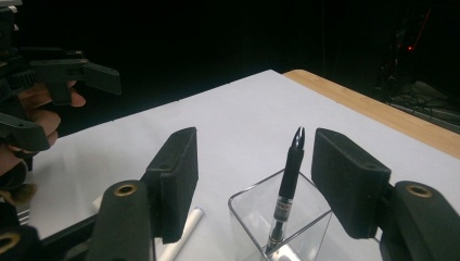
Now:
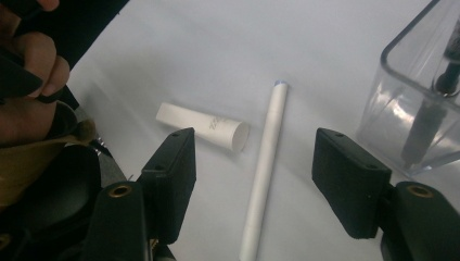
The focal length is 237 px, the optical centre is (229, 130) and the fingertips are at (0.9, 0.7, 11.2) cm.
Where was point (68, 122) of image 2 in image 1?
[14, 180]
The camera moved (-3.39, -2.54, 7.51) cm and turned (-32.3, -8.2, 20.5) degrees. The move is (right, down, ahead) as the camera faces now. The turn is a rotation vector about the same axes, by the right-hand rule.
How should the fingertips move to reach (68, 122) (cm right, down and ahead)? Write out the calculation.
Match in image 1: (14, 180)
Lens distortion: small
Without the rotation = (14, 180) rotated by (32.3, 8.2, -20.5) degrees = (79, 106)
Shift in y = 106 − 122 = -16 px
Pixels from centre = 106 − 130 = -24 px
Depth = (focal length × move down − pixels from centre × move ahead) / shift = (237 × (-2.54) − (-24) × 7.51) / (-16) = (-601.98 − (-180.24)) / (-16) = -421.74 / (-16) = 26.4 cm
Right of the camera ≈ -18.2 cm
Down from the camera ≈ -0.9 cm
From the fingertips = (right, down, depth) − fingertips = (-18.2, -0.9, 26.4) − (0.9, 0.7, 11.2) = (-19.1, -1.6, 15.2) cm
If I closed now, would that point be between the fingertips? no
